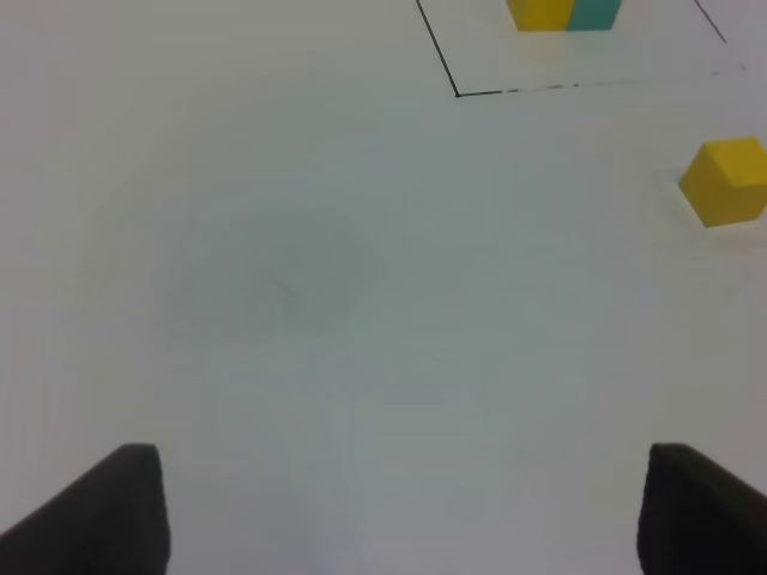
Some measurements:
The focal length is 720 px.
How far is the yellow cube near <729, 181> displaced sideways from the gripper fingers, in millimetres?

Should be 200mm to the right.

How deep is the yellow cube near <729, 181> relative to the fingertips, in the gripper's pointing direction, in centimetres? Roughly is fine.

Close to 32cm.

